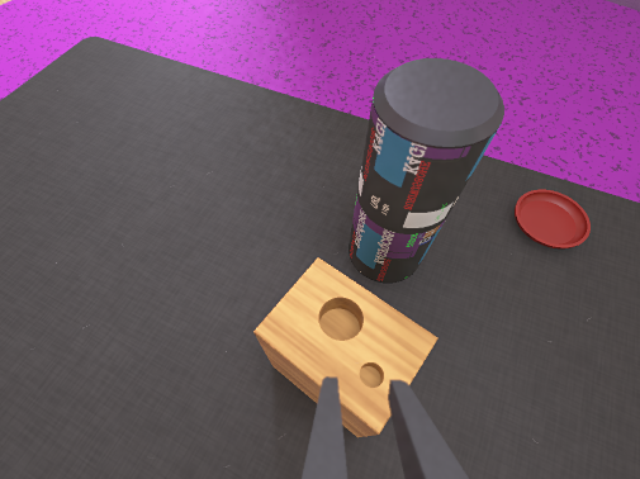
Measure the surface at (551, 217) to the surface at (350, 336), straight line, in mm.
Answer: 208
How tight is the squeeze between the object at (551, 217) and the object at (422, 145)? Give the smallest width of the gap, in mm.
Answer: 77
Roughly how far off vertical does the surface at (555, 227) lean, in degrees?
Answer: 90
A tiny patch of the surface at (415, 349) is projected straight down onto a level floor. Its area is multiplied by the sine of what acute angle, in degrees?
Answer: 90
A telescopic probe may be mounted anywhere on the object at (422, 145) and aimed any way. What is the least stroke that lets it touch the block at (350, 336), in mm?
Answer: 39
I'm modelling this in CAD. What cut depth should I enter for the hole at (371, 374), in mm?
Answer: 9
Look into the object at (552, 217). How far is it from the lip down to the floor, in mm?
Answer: 6
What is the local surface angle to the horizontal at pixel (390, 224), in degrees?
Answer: 90
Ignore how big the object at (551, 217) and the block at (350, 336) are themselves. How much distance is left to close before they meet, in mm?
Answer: 141
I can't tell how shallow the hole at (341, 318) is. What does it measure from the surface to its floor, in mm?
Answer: 15
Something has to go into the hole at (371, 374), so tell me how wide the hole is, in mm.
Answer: 10
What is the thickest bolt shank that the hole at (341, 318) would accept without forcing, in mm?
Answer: 20
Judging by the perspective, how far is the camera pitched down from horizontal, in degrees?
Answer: 59
